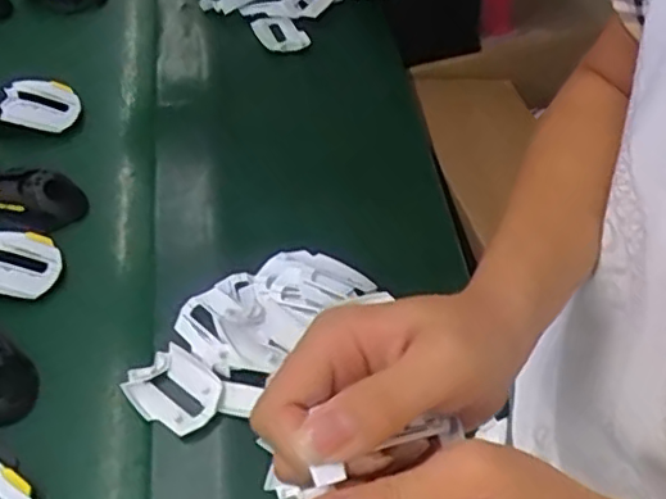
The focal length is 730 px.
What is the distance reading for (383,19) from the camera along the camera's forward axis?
891mm

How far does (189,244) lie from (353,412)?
1.714 ft

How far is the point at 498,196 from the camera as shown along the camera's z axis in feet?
3.112

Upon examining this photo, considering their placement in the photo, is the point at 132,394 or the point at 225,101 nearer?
the point at 132,394

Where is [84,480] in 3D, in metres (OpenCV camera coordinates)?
(-0.197, 0.183, 0.588)

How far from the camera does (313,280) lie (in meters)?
0.647

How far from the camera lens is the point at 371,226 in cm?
88.7

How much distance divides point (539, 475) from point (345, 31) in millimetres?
732

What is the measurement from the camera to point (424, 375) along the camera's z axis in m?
0.252

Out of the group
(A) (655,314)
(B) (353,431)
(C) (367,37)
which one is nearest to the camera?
(B) (353,431)

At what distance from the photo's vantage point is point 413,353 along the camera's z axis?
26.1cm

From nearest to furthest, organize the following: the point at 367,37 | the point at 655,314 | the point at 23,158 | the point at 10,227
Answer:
the point at 655,314
the point at 10,227
the point at 23,158
the point at 367,37

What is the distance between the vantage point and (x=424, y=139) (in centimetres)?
93.7

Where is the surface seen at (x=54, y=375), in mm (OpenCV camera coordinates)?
(-246, 111, 657)

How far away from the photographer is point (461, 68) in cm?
95.2

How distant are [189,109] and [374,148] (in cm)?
21.9

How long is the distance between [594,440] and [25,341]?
0.497 m

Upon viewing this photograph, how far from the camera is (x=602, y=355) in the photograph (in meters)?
0.362

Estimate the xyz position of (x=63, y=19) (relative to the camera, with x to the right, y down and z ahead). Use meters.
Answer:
(-0.344, -0.294, 0.946)

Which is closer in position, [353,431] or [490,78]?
[353,431]

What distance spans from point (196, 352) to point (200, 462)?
9.4 centimetres

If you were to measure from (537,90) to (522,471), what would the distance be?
84.4cm

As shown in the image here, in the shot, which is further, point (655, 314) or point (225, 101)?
point (225, 101)
